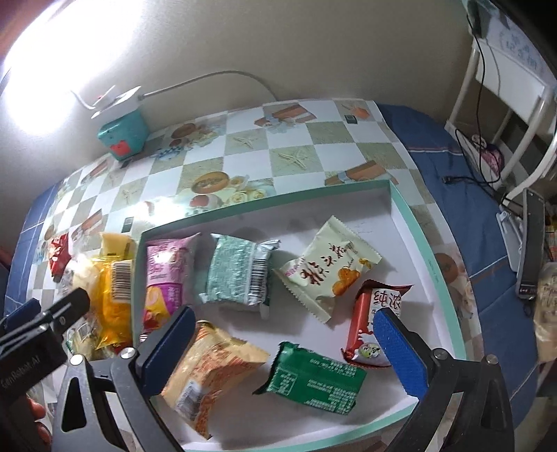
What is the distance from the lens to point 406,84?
315 millimetres

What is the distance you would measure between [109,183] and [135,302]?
28.2 centimetres

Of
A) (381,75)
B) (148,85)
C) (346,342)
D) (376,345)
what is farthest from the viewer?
(381,75)

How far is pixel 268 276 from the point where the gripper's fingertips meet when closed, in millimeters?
59

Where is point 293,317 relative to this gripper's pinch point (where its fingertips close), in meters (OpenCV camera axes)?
(0.009, 0.029, 0.056)

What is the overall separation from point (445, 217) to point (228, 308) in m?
0.292

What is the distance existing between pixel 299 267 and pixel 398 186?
0.186m

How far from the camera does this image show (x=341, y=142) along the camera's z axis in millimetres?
290

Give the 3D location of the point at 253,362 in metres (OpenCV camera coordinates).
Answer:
(-0.021, 0.085, 0.138)

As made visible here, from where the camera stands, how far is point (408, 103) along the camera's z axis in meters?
0.358

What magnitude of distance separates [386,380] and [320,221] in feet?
0.587

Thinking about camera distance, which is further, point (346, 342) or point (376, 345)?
point (346, 342)

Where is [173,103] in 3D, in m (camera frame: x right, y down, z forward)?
(-0.215, -0.279, 0.312)

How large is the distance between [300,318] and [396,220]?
0.505 ft

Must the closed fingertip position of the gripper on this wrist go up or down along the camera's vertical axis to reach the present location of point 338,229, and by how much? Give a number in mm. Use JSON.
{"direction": "up", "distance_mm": 52}

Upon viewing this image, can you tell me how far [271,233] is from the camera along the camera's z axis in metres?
0.226

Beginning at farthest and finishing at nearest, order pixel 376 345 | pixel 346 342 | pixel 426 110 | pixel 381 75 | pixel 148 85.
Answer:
pixel 426 110 > pixel 381 75 > pixel 148 85 > pixel 346 342 > pixel 376 345

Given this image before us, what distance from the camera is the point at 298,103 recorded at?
1.094ft

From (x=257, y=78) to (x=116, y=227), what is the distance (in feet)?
1.158

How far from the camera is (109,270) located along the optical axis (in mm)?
169

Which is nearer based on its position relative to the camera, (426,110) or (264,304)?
(264,304)

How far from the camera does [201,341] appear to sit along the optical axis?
142 mm

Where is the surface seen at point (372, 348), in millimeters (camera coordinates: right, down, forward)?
(71, 82, 144)

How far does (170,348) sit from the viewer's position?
7.6 cm

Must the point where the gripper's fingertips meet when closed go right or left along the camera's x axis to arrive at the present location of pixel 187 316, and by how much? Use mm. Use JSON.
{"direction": "left", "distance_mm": 49}

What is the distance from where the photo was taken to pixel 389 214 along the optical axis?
231 millimetres

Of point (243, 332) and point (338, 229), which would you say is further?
point (338, 229)
